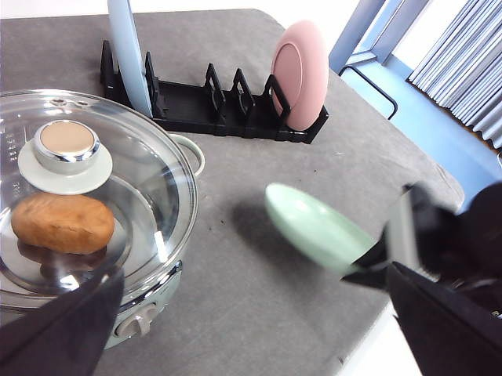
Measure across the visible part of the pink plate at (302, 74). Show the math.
True span ~ 19.7 cm
Opposite edges: (300, 20), (300, 131)
Span in the image = 131 - 20 = 111 px
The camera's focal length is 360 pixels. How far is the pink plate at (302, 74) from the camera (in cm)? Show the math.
Distance = focal length * true span / span in the image = 360 * 19.7 / 111 = 63.9 cm
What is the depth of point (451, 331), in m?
0.087
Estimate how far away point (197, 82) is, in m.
0.750
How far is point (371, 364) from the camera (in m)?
0.491
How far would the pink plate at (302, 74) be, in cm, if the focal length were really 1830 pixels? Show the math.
Distance = focal length * true span / span in the image = 1830 * 19.7 / 111 = 324.8 cm
